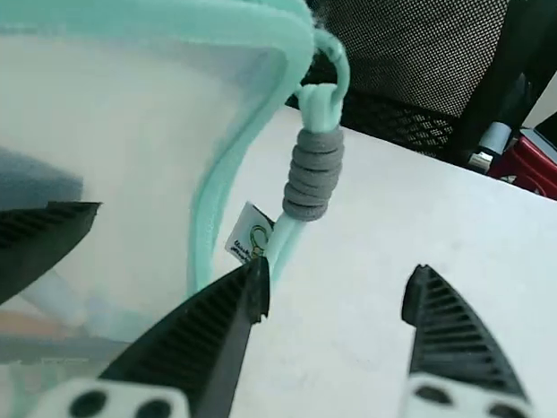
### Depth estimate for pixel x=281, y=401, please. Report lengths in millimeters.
Close to 230 mm.

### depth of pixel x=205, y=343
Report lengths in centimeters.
Roughly 9.3 cm from the viewpoint.

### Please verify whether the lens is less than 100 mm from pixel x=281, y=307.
no

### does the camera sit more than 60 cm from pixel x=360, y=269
no

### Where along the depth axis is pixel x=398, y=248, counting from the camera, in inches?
Around 12.8 in.

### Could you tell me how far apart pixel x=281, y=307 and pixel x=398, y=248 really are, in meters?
Around 0.115 m, point to point.

